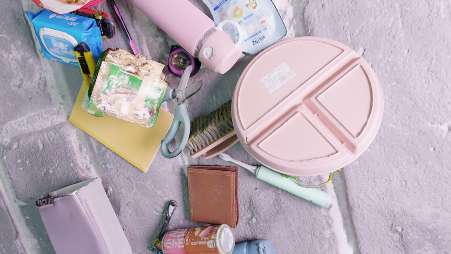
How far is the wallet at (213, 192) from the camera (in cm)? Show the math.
Edges: (213, 165), (213, 224)
Real size across the view ≈ 11.5 cm
Apparent size = 224 - 165 = 59 px
Focal length ≈ 320 px
Distance from the camera = focal length × real size / apparent size = 320 × 11.5 / 59 = 62.4 cm
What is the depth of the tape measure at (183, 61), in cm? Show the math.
Edges: (167, 62), (201, 62)
Real size across the view ≈ 6.0 cm
Apparent size = 201 - 167 = 34 px
Distance from the camera = focal length × real size / apparent size = 320 × 6.0 / 34 = 56.5 cm
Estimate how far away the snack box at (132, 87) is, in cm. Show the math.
Edges: (92, 77), (162, 101)
Real size across the view ≈ 13.1 cm
Apparent size = √((162 - 92)² + (101 - 77)²) = 74 px
Distance from the camera = focal length × real size / apparent size = 320 × 13.1 / 74 = 56.6 cm
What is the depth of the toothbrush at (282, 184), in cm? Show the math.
Edges: (219, 155), (333, 204)
Real size across the view ≈ 22.7 cm
Apparent size = √((333 - 219)² + (204 - 155)²) = 124 px
Distance from the camera = focal length × real size / apparent size = 320 × 22.7 / 124 = 58.6 cm
